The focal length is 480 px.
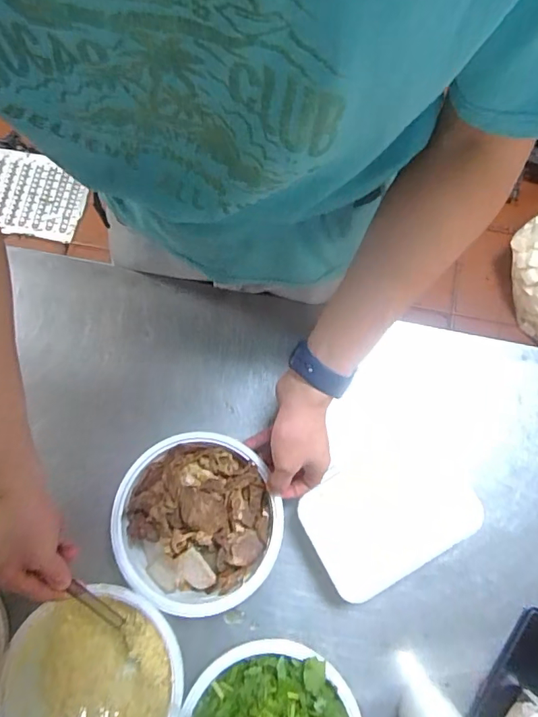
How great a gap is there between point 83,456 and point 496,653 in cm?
49.4

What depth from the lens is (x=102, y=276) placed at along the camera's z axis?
62.8 cm

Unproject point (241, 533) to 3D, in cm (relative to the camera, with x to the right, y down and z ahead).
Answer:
(-2.8, 17.5, 49.9)

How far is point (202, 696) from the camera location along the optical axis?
1.560 feet

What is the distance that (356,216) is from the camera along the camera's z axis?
41.9 centimetres

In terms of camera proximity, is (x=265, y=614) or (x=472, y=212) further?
(x=265, y=614)

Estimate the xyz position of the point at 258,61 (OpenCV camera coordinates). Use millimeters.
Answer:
(-5, -151, 235)

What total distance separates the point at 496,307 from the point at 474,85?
1.342 metres

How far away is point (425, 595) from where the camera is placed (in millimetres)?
529

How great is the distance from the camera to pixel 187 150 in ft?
1.058

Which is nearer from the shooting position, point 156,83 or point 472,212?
point 156,83

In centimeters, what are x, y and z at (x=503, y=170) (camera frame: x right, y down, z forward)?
(16.5, -13.2, 32.4)

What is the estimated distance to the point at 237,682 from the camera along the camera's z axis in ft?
1.559

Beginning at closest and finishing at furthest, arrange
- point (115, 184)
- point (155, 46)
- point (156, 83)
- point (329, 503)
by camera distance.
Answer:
point (155, 46) → point (156, 83) → point (115, 184) → point (329, 503)

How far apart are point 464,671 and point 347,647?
0.395 feet

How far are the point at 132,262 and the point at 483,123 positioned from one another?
428 mm

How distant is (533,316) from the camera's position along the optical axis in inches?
52.90

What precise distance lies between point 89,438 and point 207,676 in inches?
10.87

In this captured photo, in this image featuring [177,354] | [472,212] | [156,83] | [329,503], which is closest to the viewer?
[156,83]

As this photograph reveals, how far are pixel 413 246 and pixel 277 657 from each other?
397 millimetres

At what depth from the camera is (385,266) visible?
38.4cm

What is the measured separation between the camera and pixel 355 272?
0.406m

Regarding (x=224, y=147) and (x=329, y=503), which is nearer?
(x=224, y=147)
